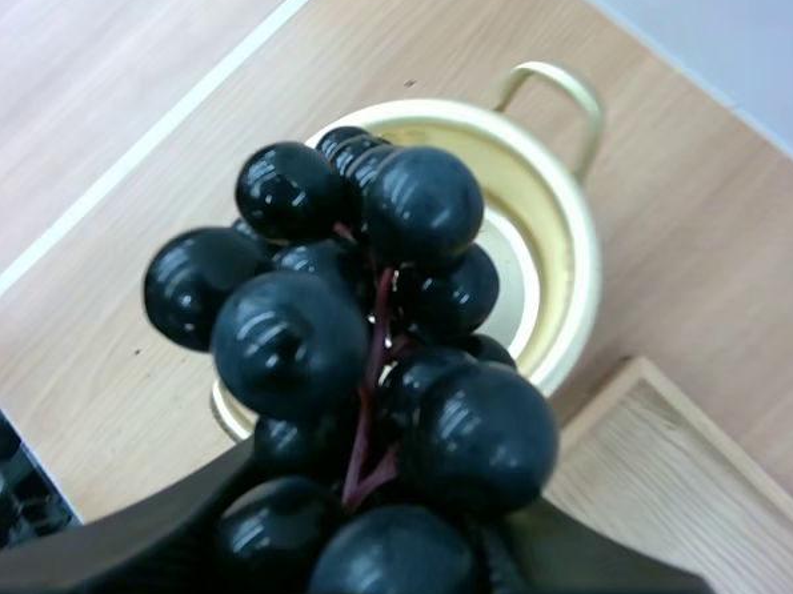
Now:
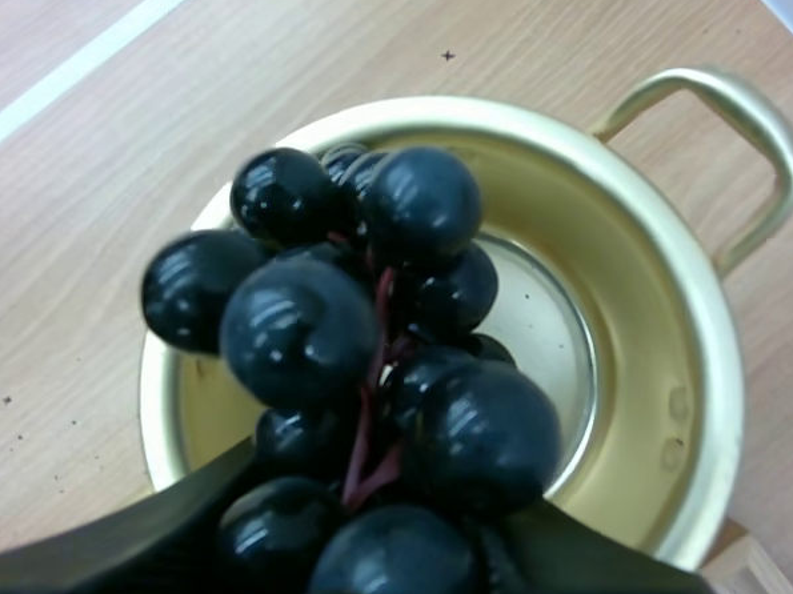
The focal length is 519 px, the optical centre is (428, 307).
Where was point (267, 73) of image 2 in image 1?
[291, 112]
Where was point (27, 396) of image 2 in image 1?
[150, 348]
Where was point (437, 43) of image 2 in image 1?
[402, 76]
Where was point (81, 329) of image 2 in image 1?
hidden
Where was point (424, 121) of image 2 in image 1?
[392, 116]
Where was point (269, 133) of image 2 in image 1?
hidden
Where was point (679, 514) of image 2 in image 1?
[563, 312]
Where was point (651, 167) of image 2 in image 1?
[554, 136]
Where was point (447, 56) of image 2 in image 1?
[409, 84]
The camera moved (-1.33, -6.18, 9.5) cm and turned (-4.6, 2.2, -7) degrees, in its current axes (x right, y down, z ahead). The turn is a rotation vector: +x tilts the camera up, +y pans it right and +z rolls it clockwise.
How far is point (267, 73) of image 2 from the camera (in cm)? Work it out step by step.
Match in image 1: (291, 112)
Lens distortion: small
Corrected for the turn = (291, 112) rotated by (4.6, -2.2, 7) degrees = (293, 43)
Shift in y = 43 − 73 = -30 px
Pixels from centre = 43 − 307 = -264 px
Depth = (focal length × move down − pixels from centre × move ahead) ÷ shift = (519 × (-6.18) − (-264) × 9.5) ÷ (-30) = (-3207.42 − (-2508)) ÷ (-30) = -699.42 ÷ (-30) = 23.3 cm
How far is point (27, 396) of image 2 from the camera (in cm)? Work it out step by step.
Match in image 1: (150, 348)
Lens distortion: small
Corrected for the turn = (150, 348) rotated by (4.6, -2.2, 7) degrees = (124, 271)
Shift in y = 271 − 396 = -125 px
Pixels from centre = 271 − 307 = -36 px
Depth = (focal length × move down − pixels from centre × move ahead) ÷ shift = (519 × (-6.18) − (-36) × 9.5) ÷ (-125) = (-3207.42 − (-342)) ÷ (-125) = -2865.42 ÷ (-125) = 22.9 cm
